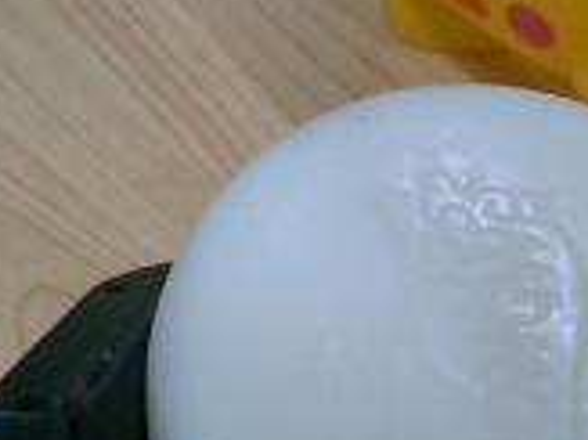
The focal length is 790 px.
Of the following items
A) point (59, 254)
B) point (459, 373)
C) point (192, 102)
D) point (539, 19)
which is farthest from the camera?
point (192, 102)

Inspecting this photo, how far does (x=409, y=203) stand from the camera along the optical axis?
0.077 m

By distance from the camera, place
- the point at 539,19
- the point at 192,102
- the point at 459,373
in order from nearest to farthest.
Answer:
1. the point at 459,373
2. the point at 539,19
3. the point at 192,102

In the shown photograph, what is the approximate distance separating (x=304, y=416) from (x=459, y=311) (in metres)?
0.017

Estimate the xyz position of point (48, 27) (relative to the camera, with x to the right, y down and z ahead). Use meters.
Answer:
(-0.060, -0.048, 0.208)

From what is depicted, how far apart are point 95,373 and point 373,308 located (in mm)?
27

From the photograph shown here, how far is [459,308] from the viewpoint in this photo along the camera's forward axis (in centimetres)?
7.2

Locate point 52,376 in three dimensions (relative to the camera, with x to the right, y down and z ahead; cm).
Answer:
(-2.2, 1.5, 7.5)

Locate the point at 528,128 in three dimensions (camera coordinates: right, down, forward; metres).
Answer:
(0.025, -0.010, 0.081)

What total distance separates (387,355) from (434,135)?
0.96 inches

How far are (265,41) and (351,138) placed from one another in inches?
4.68

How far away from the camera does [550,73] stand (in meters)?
0.180

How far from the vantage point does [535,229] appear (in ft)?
0.243

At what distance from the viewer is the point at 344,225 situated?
0.254 feet

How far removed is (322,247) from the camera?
0.252 feet

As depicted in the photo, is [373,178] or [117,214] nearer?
[373,178]

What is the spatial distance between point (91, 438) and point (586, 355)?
4.6 cm

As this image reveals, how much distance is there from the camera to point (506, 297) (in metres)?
0.071

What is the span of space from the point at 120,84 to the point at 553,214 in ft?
0.456

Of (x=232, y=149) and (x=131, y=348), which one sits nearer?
(x=131, y=348)

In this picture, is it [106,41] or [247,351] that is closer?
[247,351]

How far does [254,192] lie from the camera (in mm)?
83

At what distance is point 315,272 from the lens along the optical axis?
7.6 centimetres
